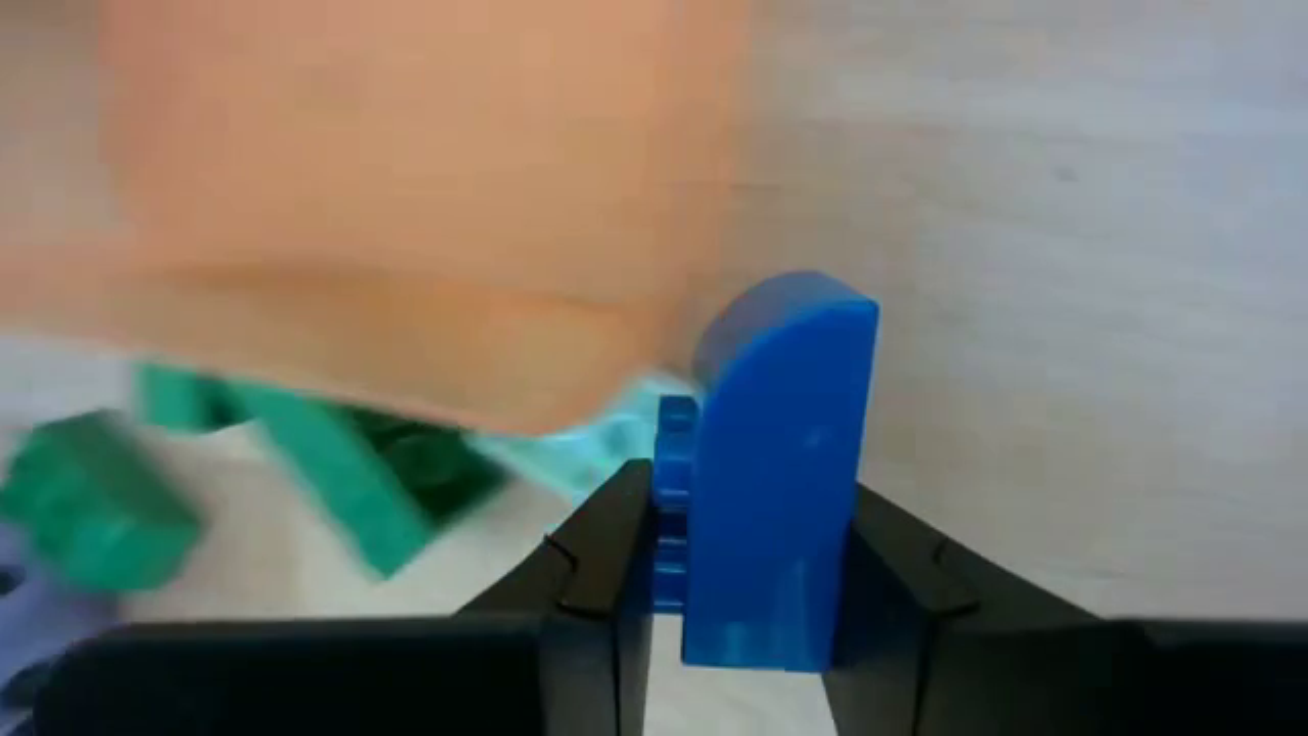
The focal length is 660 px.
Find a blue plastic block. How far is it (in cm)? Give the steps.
Pixel: (757, 461)
Endpoints: (657, 456), (855, 481)
Apparent span = sqrt((855 - 657)^2 + (481 - 456)^2) = 200 px
True span ≈ 2.5 cm
Distance from the camera = focal length * true span / apparent span = 660 * 2.5 / 200 = 8.2 cm
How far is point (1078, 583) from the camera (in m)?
0.130
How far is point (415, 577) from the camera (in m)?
0.182
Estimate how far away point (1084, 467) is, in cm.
12.6
